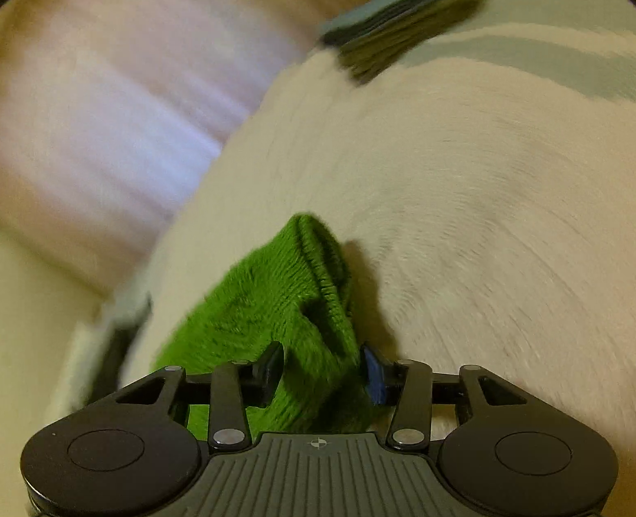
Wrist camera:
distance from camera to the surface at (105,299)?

169.6 cm

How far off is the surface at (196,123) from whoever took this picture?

140.3 cm

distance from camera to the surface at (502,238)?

16.8 cm

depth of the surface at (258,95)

139.9 cm

